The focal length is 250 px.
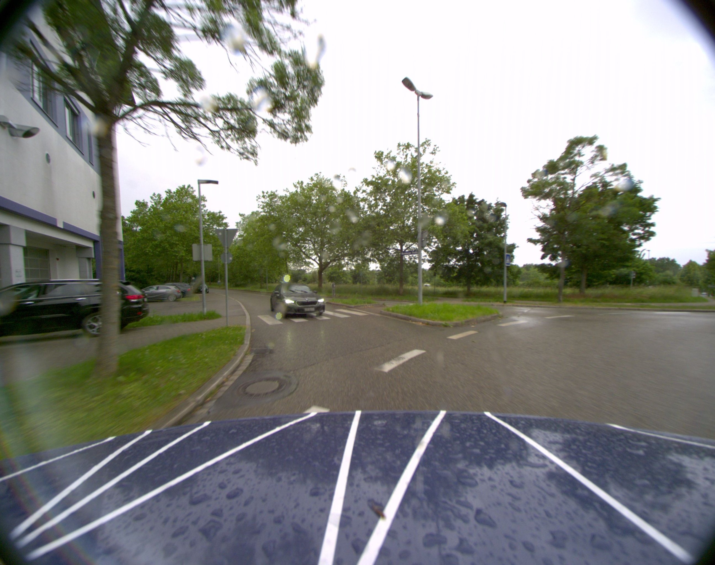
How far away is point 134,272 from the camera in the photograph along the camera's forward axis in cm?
4059

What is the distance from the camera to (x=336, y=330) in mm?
8388

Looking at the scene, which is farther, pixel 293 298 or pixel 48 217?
pixel 48 217

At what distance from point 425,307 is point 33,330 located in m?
12.0

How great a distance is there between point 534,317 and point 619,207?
887 cm

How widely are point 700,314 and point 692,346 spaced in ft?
29.5

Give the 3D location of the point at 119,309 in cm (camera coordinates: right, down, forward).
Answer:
(-733, 76, 770)

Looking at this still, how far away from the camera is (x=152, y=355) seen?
5422 millimetres

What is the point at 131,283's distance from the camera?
40616 millimetres

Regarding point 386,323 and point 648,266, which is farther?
point 648,266

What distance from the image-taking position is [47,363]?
5.35 m

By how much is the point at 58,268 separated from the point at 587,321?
31681 mm

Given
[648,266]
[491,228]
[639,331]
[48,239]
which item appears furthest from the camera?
[648,266]

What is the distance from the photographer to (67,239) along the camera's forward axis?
50.6ft

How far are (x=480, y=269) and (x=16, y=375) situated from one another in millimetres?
25945

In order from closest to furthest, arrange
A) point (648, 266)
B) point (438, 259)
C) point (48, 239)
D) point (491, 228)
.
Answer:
point (48, 239), point (491, 228), point (438, 259), point (648, 266)

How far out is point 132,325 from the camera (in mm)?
8028

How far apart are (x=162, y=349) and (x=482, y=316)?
10.0m

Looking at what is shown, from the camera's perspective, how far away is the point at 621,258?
1899 cm

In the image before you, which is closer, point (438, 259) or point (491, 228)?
point (491, 228)

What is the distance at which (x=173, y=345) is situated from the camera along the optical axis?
617 centimetres

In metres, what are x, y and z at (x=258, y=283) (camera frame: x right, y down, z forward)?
(-23.57, -0.40, 58.79)

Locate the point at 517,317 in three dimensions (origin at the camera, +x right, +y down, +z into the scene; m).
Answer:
(6.83, 1.41, 10.84)
